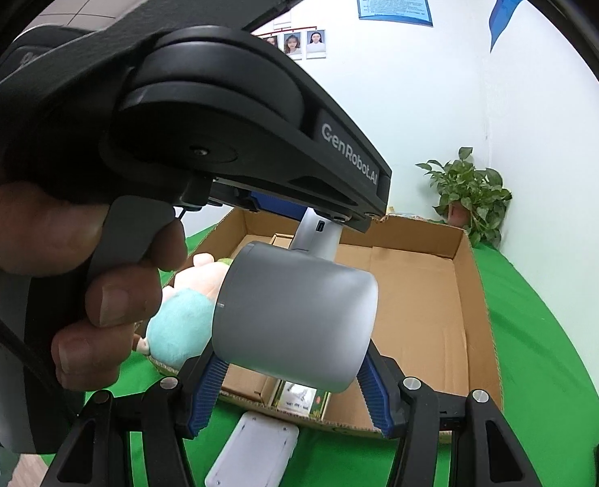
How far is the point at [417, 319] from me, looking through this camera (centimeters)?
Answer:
Looks like 29.9 centimeters.
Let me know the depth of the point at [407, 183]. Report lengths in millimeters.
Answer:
Looks like 1111 millimeters.
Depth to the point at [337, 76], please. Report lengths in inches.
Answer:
It's 41.3 inches away.
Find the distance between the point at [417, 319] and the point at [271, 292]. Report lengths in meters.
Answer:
I'd say 0.283 meters.
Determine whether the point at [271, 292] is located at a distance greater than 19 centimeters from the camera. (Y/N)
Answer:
N
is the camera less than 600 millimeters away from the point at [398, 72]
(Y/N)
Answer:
N
